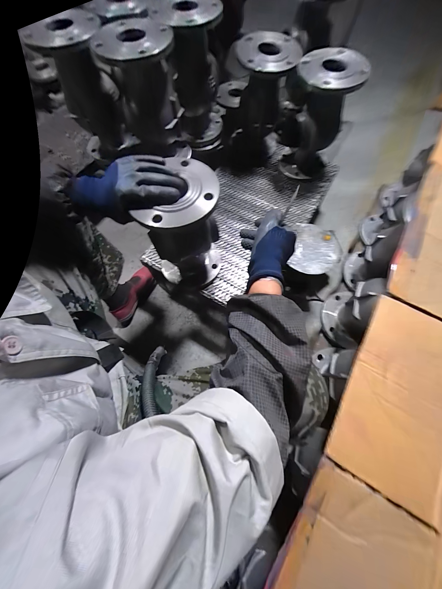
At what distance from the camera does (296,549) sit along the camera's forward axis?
0.852 feet

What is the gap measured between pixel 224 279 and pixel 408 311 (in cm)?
42.0

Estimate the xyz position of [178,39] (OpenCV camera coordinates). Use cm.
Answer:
(-10.4, -62.4, 52.3)

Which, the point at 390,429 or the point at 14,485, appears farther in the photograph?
the point at 390,429

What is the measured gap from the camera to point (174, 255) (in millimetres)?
493

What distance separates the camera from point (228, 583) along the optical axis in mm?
434

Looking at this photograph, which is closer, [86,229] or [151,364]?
[151,364]

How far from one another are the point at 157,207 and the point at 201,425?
0.34m

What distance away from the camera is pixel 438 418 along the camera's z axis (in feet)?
0.99

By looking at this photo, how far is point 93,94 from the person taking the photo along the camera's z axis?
54.4 cm

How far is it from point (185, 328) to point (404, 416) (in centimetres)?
61.9

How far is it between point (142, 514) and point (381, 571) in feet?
1.07

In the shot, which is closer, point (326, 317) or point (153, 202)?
point (153, 202)

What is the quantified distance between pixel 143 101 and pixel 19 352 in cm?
61.1

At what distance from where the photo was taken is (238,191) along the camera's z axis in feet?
2.52

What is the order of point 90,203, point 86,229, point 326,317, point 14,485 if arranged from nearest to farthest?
point 14,485 < point 90,203 < point 86,229 < point 326,317

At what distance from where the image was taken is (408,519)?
26.0 centimetres

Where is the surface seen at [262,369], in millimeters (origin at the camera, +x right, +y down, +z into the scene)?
(43, 80, 227)

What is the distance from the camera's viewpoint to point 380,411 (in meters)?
0.31

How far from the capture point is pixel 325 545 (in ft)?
0.85

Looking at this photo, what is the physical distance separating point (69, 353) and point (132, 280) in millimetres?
568

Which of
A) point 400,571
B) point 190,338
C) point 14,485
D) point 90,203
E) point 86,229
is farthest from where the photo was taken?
point 190,338

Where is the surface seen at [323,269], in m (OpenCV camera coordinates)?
(0.286, -0.069, 0.596)
